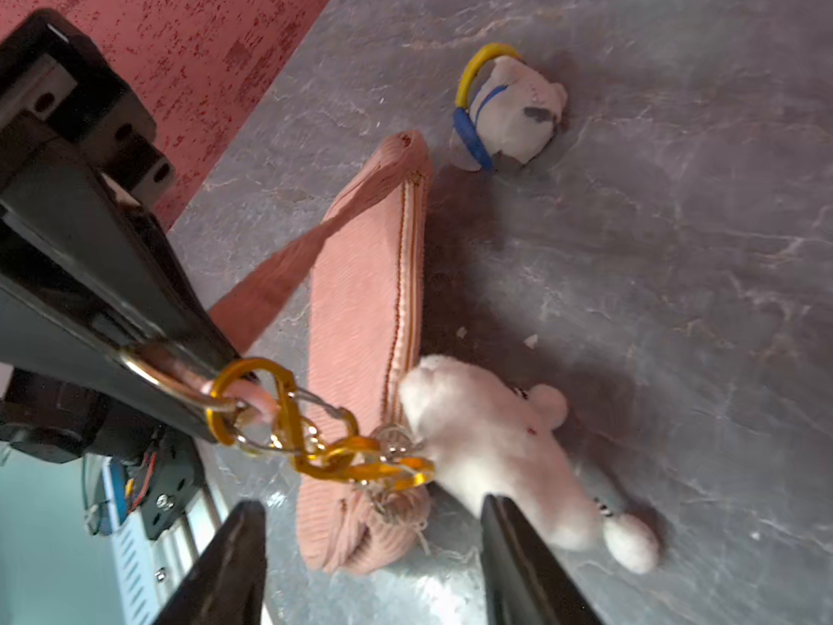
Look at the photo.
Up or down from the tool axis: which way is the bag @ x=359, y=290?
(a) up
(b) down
b

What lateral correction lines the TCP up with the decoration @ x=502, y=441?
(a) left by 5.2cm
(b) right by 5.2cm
b

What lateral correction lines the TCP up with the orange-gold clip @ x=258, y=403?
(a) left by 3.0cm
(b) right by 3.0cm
a

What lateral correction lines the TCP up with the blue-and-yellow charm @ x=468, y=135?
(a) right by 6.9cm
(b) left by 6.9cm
a

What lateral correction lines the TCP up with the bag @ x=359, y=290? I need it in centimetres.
left by 0.8cm

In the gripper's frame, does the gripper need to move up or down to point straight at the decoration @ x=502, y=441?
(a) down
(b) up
a

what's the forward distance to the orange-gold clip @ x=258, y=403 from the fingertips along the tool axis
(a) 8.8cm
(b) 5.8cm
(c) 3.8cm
c

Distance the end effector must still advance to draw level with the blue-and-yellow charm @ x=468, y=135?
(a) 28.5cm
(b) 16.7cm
a

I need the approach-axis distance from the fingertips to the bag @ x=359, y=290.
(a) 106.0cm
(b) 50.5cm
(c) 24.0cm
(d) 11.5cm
c

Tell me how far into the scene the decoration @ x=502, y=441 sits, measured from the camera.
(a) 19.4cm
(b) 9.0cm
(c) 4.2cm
a

